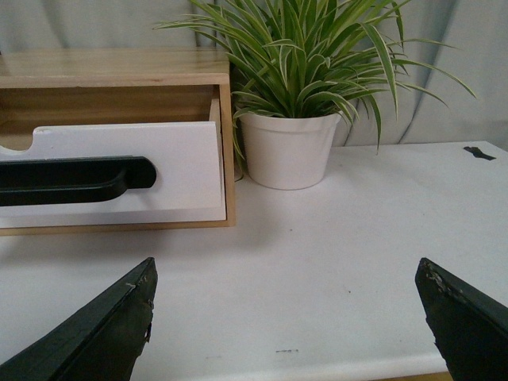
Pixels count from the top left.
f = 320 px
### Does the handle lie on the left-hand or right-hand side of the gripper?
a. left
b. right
a

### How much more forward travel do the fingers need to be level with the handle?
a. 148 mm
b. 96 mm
a

